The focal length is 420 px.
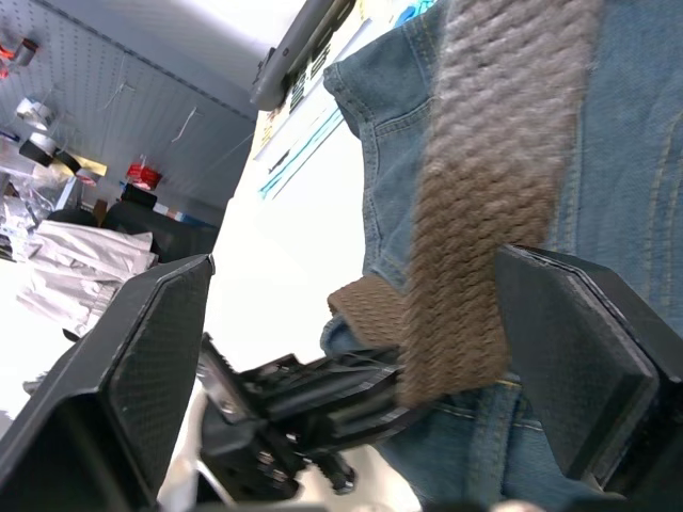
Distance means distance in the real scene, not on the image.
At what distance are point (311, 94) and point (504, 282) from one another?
41.3 cm

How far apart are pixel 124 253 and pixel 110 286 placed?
0.364 ft

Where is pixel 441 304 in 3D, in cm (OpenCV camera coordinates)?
(2.8, 1.5, 11.1)

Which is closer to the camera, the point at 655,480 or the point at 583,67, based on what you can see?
the point at 655,480

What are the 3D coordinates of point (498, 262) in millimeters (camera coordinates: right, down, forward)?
(40, 4, 102)

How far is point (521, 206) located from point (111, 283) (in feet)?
4.537

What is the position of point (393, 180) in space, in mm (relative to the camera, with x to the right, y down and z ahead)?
(39, -47, 288)

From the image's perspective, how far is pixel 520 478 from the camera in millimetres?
143

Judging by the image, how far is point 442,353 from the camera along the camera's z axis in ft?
0.393

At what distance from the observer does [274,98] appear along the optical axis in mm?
512

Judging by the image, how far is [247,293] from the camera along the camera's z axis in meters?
0.484

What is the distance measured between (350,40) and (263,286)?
10.56 inches

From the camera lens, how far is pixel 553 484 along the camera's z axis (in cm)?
13.5

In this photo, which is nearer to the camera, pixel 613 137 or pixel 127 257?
pixel 613 137

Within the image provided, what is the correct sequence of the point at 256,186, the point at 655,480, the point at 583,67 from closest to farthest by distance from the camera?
the point at 655,480 → the point at 583,67 → the point at 256,186

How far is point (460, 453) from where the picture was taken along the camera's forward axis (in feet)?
0.539

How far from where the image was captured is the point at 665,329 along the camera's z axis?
0.207 ft

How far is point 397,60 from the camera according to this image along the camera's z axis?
0.915ft

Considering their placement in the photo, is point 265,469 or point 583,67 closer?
point 583,67

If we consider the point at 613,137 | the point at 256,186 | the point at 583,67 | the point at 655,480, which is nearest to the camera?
the point at 655,480

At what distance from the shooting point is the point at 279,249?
45.5 centimetres

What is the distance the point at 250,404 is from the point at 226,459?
23 millimetres

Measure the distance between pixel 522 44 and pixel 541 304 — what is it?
5.8 centimetres
